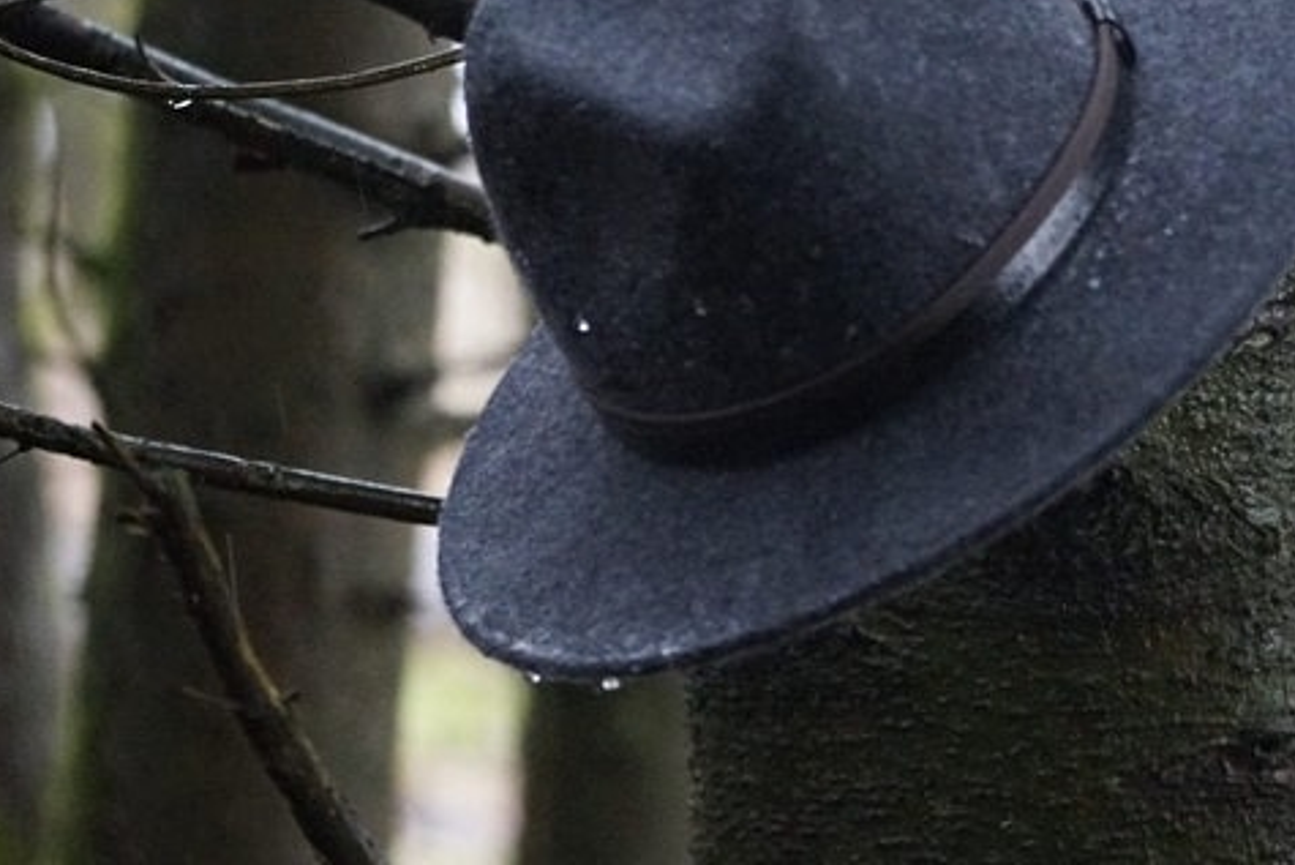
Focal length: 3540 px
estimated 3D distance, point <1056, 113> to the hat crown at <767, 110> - 81 millimetres.
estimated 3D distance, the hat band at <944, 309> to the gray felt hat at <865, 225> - 32 millimetres.
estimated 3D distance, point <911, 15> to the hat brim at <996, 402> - 108 millimetres.
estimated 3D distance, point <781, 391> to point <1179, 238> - 116 millimetres.
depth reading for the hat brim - 954 millimetres.
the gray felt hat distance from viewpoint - 947 millimetres.
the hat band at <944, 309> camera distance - 956 millimetres.
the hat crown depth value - 953 millimetres.
